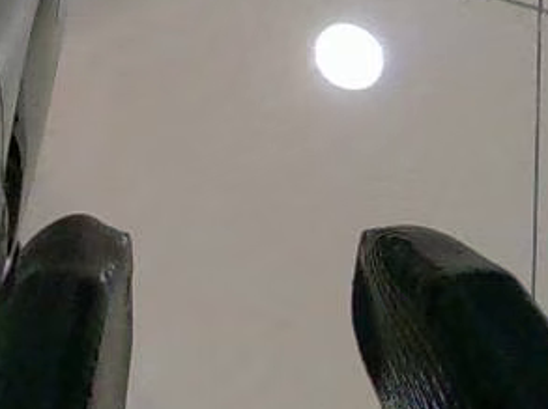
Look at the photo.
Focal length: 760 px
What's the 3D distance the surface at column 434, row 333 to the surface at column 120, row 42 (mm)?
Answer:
Best guess: 512 millimeters.
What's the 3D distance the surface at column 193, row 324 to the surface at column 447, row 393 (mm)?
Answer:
Best guess: 454 millimeters.
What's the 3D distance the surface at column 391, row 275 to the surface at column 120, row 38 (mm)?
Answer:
Best guess: 501 millimeters.
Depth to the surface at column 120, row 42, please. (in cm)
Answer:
55.3 centimeters or so.
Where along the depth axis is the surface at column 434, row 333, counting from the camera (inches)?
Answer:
3.0 inches.
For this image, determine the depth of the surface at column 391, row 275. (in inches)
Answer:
Its depth is about 3.4 inches.
